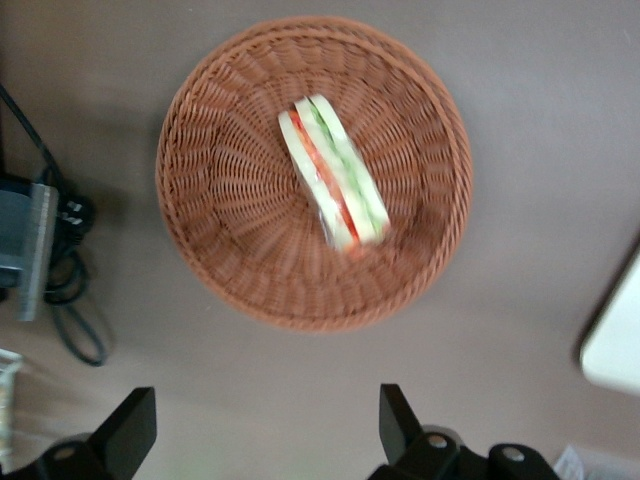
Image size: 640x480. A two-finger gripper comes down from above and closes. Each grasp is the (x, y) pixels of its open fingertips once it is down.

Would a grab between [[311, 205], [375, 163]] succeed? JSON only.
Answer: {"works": true}

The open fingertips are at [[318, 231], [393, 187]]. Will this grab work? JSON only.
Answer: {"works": true}

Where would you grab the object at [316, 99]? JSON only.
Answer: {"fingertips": [[293, 204], [385, 148]]}

